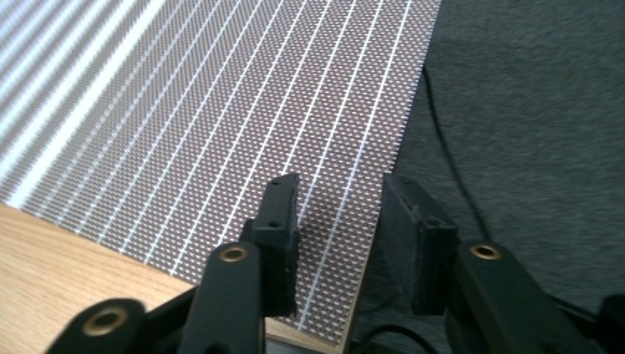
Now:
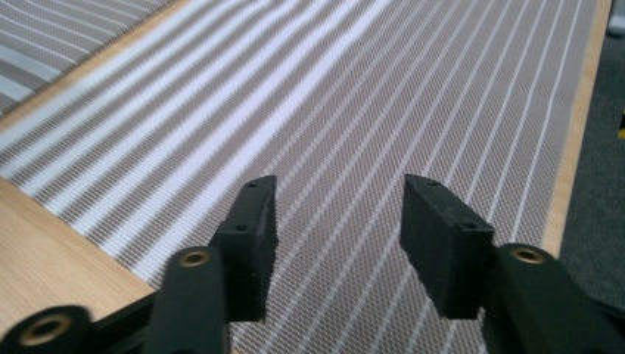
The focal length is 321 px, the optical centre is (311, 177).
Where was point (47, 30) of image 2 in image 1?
out of view
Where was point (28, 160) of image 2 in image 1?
out of view
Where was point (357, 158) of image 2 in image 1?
[194, 48]
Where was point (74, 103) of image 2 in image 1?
out of view
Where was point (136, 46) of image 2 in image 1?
out of view
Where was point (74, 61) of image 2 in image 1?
out of view
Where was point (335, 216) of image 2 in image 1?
[171, 111]
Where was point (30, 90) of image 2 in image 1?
out of view
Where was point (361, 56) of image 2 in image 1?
out of view
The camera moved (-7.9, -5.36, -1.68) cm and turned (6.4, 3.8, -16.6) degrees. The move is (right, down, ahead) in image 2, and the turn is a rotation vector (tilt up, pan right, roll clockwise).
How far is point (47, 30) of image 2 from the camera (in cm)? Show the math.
Same point in image 1: out of view, so can't triangulate
Depth by eye: about 25.7 cm
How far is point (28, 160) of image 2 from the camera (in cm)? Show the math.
Same point in image 1: out of view, so can't triangulate
Depth by eye: about 18.9 cm
